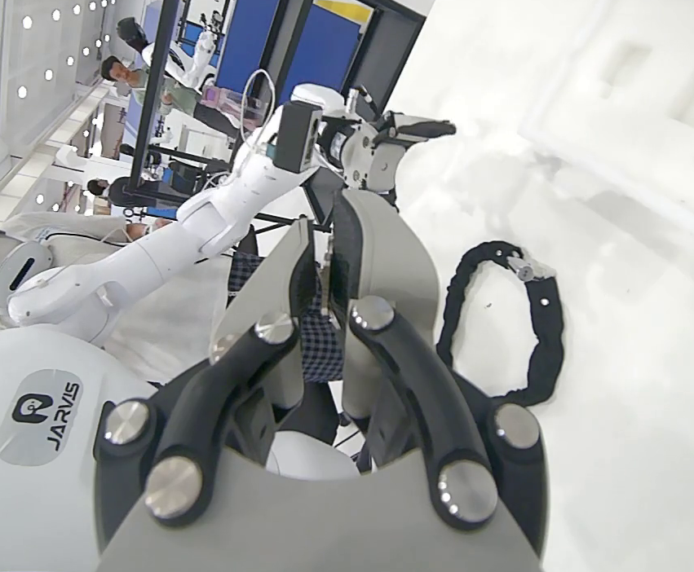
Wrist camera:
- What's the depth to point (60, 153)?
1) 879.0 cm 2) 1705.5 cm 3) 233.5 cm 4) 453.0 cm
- 4)
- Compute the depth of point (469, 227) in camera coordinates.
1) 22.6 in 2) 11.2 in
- 1)
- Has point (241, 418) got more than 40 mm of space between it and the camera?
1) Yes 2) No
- 1)
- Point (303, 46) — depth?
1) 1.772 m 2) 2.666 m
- 1)
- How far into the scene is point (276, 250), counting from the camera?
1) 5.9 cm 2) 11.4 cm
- 2)
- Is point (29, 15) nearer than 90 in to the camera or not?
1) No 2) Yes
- 1)
